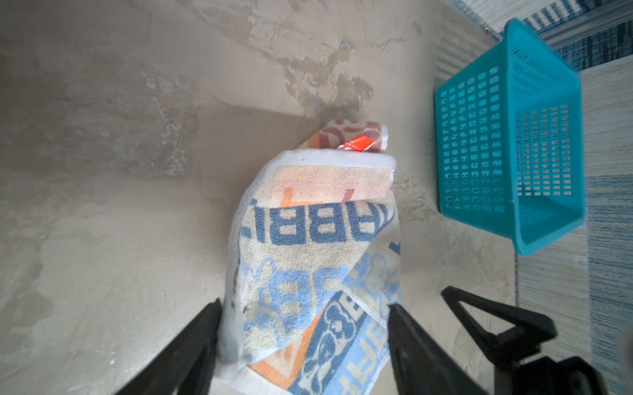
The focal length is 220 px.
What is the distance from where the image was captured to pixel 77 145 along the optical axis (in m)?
0.147

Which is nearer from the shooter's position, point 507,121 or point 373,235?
point 373,235

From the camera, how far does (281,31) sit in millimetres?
223

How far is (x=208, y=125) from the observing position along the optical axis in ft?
0.615

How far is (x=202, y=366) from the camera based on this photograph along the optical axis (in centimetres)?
7.4

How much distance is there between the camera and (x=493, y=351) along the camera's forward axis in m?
0.213

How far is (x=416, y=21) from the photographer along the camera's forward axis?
339mm

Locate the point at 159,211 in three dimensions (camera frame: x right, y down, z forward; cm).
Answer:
(-11.0, 1.5, 16.9)

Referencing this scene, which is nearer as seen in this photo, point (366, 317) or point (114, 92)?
point (114, 92)

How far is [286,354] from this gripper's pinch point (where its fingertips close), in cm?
13.6

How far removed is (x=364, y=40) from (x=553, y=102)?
449 mm

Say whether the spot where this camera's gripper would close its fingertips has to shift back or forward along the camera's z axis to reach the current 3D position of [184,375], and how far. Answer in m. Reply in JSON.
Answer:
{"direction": "back", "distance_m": 0.032}

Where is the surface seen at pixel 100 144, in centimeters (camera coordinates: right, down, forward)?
(-14.0, -3.0, 15.3)

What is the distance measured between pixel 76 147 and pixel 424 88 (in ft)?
1.351

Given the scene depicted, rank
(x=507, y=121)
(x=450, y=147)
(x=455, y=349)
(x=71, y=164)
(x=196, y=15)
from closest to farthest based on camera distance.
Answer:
(x=71, y=164), (x=196, y=15), (x=507, y=121), (x=450, y=147), (x=455, y=349)

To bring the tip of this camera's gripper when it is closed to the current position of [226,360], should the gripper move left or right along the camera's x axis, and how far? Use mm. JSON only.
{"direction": "left", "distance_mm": 29}

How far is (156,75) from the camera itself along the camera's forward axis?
0.557 feet

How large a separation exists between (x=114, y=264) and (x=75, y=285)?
0.022 metres

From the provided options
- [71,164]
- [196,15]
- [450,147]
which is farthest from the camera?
[450,147]

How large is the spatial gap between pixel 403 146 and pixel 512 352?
0.233m

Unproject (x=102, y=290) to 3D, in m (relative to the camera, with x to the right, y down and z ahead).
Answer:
(-0.138, 0.064, 0.152)

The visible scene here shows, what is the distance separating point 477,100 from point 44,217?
1.424ft

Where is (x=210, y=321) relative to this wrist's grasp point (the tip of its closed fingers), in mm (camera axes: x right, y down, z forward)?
(-33, -6, -14)

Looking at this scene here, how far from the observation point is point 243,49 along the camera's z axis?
203 millimetres

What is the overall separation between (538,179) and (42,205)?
729mm

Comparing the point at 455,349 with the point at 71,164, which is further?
the point at 455,349

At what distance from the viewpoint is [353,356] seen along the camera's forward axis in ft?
0.845
